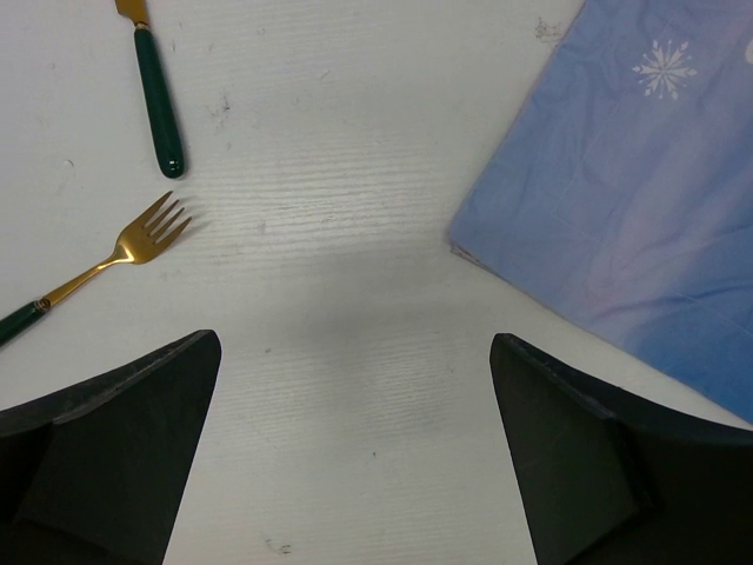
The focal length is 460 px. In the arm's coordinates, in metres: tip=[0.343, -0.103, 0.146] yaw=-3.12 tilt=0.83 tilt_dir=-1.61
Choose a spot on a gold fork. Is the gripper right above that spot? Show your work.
Gold fork: pixel (145, 238)
Spot straight below the gripper: (347, 307)
Offset right in the picture ~ -0.118 m
Offset up in the picture ~ 0.041 m
Picture right, in the arm's axes = (cos(yaw), sin(yaw)) = (cos(-3.12), sin(-3.12)) = (-1.000, -0.022)
Picture up, in the arm's axes = (-sin(yaw), cos(yaw)) = (0.022, -1.000)
Move = offset right * picture right + offset up * picture up = -0.118 * (-1.000, -0.022) + 0.041 * (0.022, -1.000) = (0.119, -0.038) m
Goal = tip + move = (0.343, -0.103) + (0.119, -0.038) = (0.462, -0.141) m
Length of the move = sqrt(0.119**2 + (-0.038)**2) = 0.125 m
Lined up (within 0.02 m)? 0.125 >= 0.02, so no
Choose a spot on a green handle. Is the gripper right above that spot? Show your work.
Green handle: pixel (166, 135)
Spot straight below the gripper: (347, 307)
Offset right in the picture ~ -0.102 m
Offset up in the picture ~ 0.097 m
Picture right, in the arm's axes = (cos(yaw), sin(yaw)) = (cos(-3.12), sin(-3.12)) = (-1.000, -0.022)
Picture up, in the arm's axes = (-sin(yaw), cos(yaw)) = (0.022, -1.000)
Move = offset right * picture right + offset up * picture up = -0.102 * (-1.000, -0.022) + 0.097 * (0.022, -1.000) = (0.104, -0.095) m
Goal = tip + move = (0.343, -0.103) + (0.104, -0.095) = (0.447, -0.198) m
Length of the move = sqrt(0.104**2 + (-0.095)**2) = 0.141 m
Lined up (within 0.02 m)? 0.141 >= 0.02, so no
